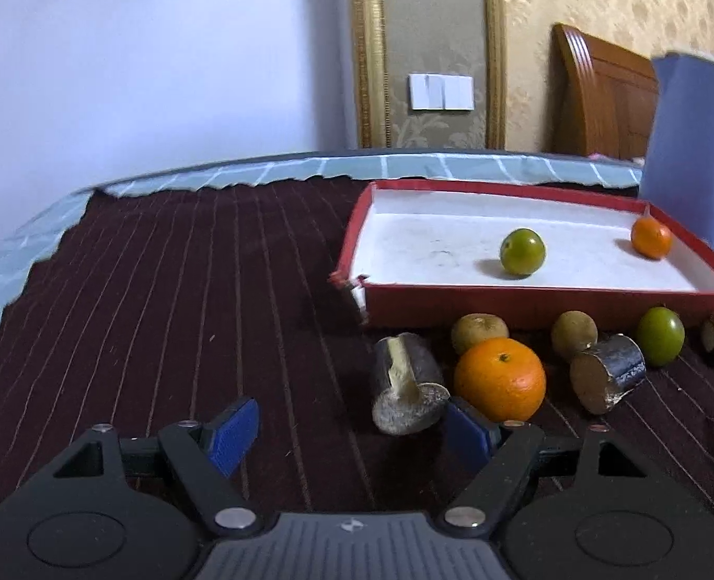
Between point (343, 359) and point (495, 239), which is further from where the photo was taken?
point (495, 239)

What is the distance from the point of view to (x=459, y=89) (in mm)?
861

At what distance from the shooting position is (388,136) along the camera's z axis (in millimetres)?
882

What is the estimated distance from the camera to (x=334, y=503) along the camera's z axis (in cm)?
13.7

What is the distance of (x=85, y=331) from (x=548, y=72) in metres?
1.257

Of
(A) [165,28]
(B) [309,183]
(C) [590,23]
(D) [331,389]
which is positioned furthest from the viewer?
(C) [590,23]

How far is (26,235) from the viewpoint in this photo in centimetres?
47.4

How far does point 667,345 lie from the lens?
0.570 feet

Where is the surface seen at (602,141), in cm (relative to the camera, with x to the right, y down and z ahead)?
(72.9, -45.1, 94.1)

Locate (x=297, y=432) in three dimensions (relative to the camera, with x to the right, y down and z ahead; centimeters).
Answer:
(-2.7, 6.4, 16.8)

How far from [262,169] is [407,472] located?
1.781 ft

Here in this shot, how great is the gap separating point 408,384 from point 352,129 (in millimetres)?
850

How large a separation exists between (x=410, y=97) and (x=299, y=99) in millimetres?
267

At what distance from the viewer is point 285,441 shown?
0.538 ft

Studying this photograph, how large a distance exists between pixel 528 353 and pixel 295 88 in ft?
2.919

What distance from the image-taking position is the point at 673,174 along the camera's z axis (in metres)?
0.336

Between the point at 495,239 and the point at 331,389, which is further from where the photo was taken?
the point at 495,239

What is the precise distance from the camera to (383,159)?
58.5 cm

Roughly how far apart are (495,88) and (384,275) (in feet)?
2.834

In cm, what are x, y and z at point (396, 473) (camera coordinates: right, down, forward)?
(1.6, 7.5, 14.8)

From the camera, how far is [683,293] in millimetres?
186

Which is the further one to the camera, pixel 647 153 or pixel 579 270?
pixel 647 153

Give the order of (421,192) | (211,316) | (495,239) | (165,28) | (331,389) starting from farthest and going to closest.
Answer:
(165,28), (421,192), (495,239), (211,316), (331,389)
